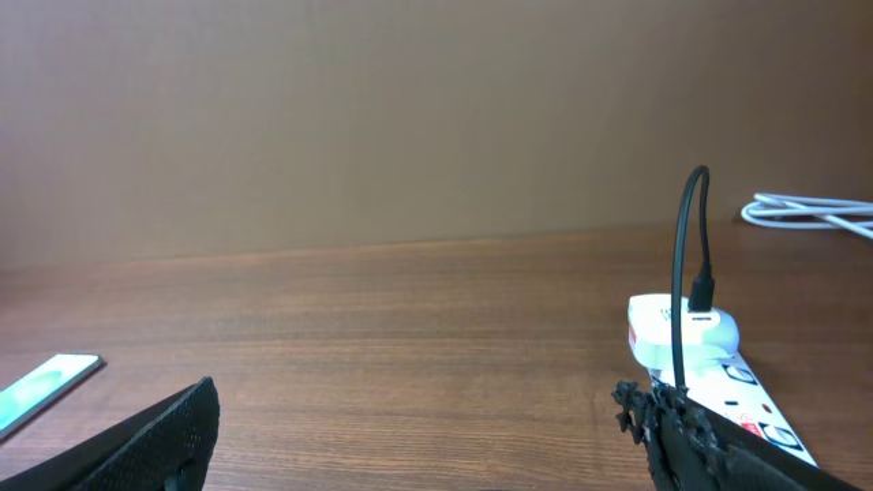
Is the white plug still farther away than 40 cm along the line the tool tip is pointing?
no
How far to the side of the end effector does the white plug lie?
The left/right displacement of the white plug relative to the tool tip is 19.6 cm to the right.
